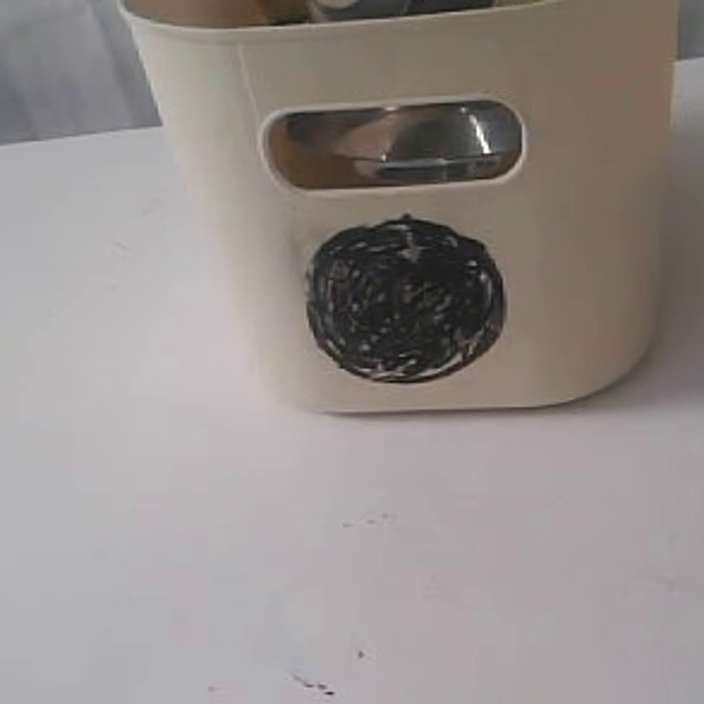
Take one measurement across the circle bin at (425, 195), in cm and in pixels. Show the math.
Real size ≈ 15.5 cm
Edges: (192, 202), (662, 202)
Apparent size = 662 - 192 = 470 px
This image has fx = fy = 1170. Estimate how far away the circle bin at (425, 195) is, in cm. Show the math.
Distance from the camera = focal length · real size / apparent size = 1170 · 15.5 / 470 = 38.6 cm
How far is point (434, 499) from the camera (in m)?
0.394
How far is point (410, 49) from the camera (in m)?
0.330
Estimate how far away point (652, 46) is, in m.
0.348
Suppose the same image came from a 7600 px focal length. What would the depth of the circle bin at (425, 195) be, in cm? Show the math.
Distance from the camera = focal length · real size / apparent size = 7600 · 15.5 / 470 = 250.6 cm
